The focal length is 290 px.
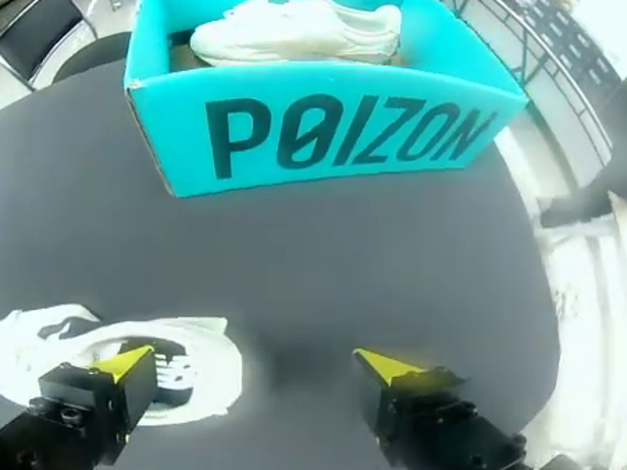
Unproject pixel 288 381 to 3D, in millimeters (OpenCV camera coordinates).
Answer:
(-19, 137, 251)

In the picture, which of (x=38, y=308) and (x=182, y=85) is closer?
(x=182, y=85)

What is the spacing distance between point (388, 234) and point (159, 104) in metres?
0.26

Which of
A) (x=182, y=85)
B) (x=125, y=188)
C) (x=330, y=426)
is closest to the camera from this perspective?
(x=182, y=85)

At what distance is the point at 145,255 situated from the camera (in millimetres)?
256

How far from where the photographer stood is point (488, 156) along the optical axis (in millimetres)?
421

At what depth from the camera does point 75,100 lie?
11.68 inches

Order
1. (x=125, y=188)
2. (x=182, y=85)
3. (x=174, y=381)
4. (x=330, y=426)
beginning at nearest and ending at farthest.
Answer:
(x=182, y=85) < (x=174, y=381) < (x=330, y=426) < (x=125, y=188)

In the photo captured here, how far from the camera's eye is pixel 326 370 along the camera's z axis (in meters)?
0.26

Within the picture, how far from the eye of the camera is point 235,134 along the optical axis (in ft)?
0.71

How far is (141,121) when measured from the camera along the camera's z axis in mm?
170

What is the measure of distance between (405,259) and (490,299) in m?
0.15

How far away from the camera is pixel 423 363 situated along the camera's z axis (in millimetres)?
286

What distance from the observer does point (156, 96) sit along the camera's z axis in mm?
155

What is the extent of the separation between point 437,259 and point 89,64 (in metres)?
0.97

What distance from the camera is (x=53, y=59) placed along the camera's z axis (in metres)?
0.48

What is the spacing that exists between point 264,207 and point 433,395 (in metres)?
0.26

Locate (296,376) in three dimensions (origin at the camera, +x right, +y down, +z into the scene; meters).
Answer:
(-0.012, 0.133, 0.254)

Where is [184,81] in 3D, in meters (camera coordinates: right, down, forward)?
(-0.076, -0.098, 0.152)

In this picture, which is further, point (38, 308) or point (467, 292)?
point (467, 292)

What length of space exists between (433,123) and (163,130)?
24.5 cm

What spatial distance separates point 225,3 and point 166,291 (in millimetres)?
401

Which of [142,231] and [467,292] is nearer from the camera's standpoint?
[142,231]
